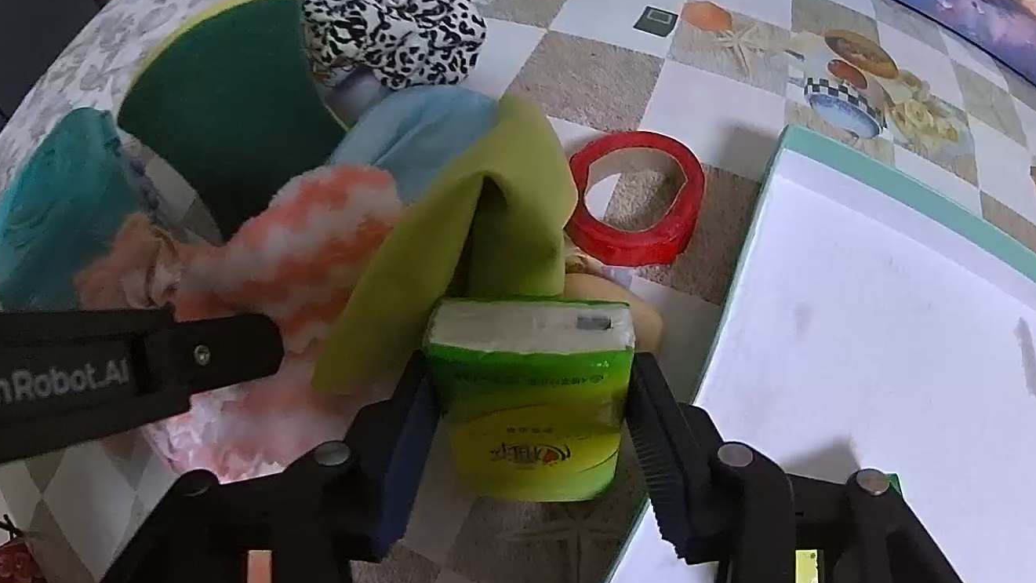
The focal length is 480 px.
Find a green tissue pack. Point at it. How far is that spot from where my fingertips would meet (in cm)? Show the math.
Where the fingertips would meet: at (531, 367), depth ≈ 12.9 cm
Green tissue pack: at (532, 403), depth ≈ 10.4 cm
Forward = object depth - fingertip depth = 10.4 - 12.9 = -2.5 cm
Right of the fingertips ≈ 0.0 cm
Down from the fingertips ≈ 0.2 cm
Distance = √(forward² + right² + down²) = √((-2.5)² + 0.0² + 0.2²) = 2.5 cm
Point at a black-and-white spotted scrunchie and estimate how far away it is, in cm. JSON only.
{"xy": [394, 19], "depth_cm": 17.5}
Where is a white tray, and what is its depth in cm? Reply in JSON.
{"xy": [885, 323], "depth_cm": 15.1}
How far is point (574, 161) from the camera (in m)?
0.185
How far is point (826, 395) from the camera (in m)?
0.142
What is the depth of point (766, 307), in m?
0.160
